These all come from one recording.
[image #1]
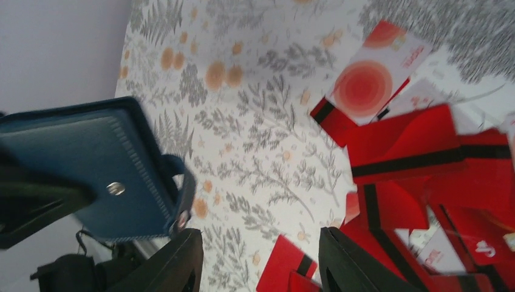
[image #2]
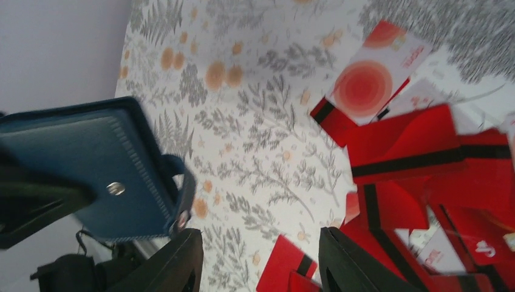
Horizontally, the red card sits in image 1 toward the right.
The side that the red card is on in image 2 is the right.
